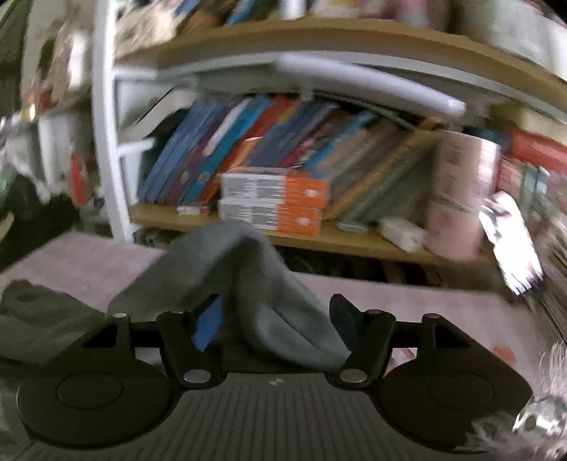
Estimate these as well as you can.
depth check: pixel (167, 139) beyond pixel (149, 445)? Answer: Yes
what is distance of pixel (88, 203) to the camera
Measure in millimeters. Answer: 564
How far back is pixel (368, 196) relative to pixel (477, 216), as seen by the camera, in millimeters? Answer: 109
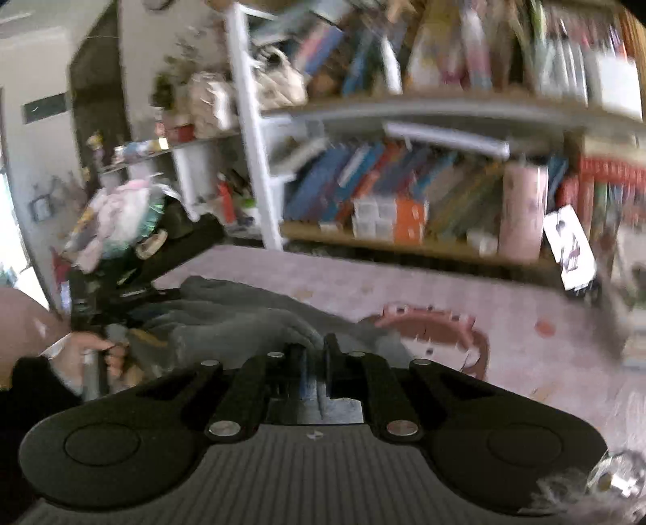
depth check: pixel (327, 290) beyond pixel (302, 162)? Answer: No
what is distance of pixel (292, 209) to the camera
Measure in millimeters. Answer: 749
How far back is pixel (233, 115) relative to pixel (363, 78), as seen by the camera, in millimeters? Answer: 131
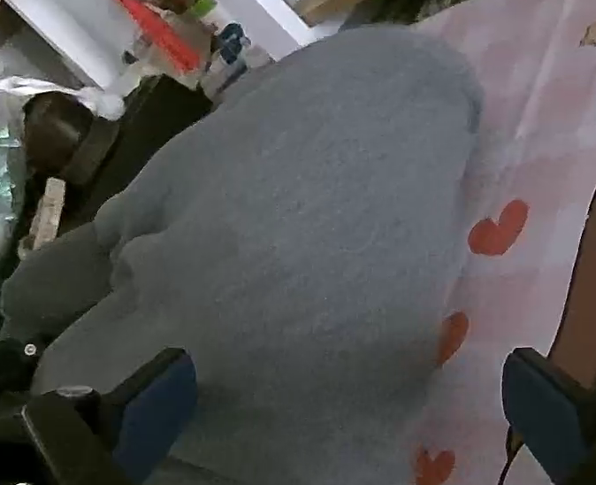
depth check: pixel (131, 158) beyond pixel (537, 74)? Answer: Yes
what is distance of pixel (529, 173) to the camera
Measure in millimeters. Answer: 228
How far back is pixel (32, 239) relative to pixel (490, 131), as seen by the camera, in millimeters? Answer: 418
